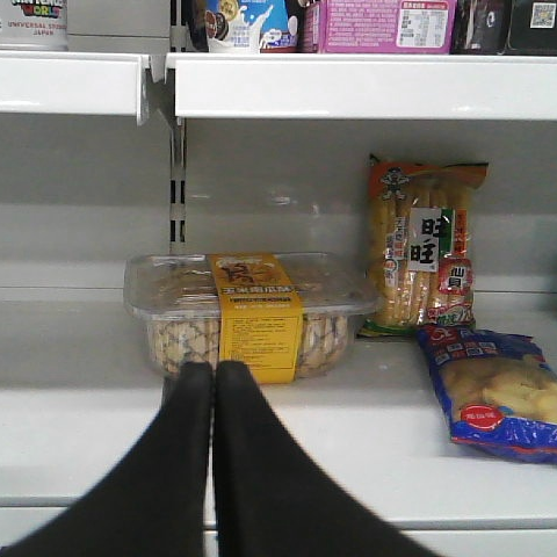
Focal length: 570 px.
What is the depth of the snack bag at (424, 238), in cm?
63.8
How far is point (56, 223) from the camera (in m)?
0.70
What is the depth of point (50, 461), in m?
0.45
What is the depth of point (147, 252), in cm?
71.3
